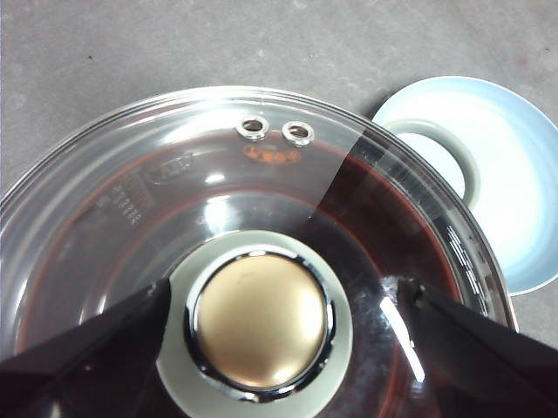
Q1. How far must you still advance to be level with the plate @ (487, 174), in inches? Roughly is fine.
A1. 9 inches.

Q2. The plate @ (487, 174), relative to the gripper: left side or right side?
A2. The plate @ (487, 174)? right.

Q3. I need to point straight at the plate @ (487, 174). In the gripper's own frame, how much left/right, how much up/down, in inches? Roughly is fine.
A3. Go 7 inches to the right and 1 inch down.

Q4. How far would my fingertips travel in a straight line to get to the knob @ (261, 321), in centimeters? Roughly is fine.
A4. The gap is 2 centimeters.

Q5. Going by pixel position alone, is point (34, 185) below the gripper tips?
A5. No.

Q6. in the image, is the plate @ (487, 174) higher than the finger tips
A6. Yes.

